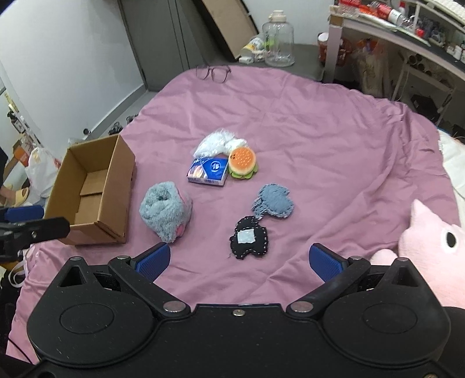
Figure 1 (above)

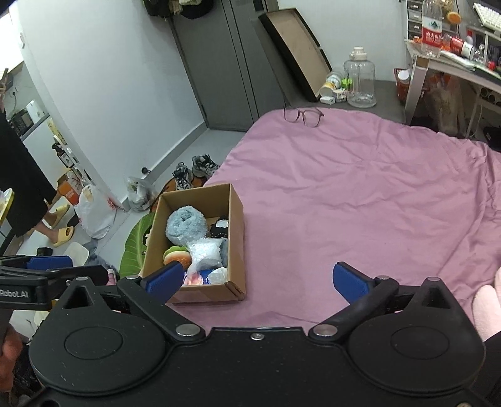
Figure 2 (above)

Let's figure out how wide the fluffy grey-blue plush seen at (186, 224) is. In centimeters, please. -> 8.3 centimeters
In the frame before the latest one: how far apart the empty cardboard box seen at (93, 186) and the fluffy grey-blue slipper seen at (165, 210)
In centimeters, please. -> 25.3 centimeters
